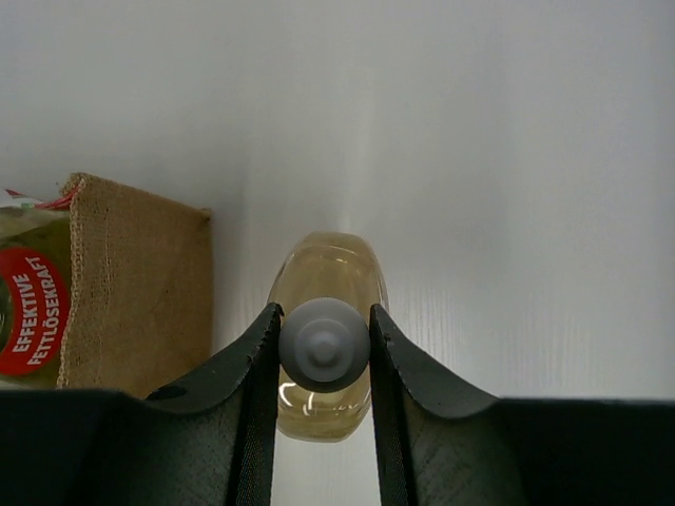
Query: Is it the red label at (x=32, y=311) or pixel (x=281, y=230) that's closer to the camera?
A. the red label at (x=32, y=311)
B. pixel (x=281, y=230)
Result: A
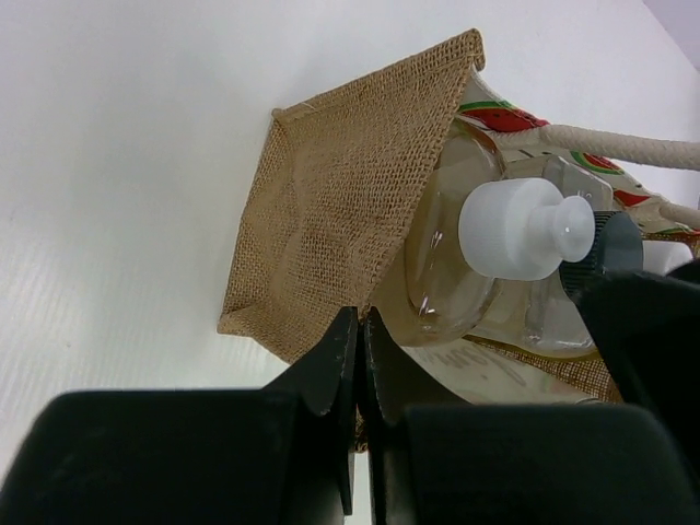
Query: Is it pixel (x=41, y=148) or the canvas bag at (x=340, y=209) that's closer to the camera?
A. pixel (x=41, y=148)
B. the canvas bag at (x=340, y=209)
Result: B
